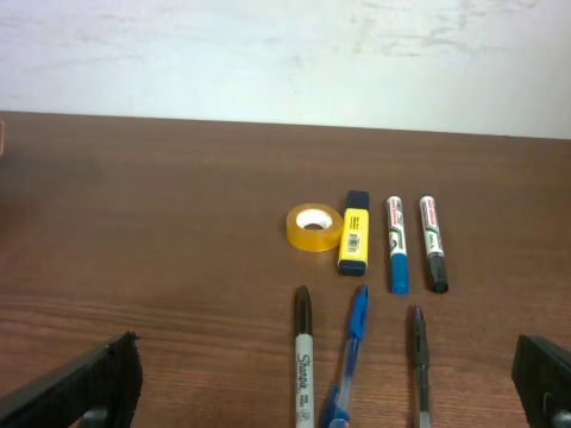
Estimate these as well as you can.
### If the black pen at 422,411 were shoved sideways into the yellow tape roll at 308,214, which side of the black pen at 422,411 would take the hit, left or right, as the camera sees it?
left

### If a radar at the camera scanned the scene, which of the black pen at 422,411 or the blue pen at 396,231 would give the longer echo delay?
the blue pen

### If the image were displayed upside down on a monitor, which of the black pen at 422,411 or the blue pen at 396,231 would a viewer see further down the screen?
the blue pen

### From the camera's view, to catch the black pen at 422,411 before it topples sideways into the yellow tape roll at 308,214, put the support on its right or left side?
left

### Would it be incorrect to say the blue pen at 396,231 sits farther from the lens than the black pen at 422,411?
no

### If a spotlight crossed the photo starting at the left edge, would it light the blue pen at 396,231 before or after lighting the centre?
after

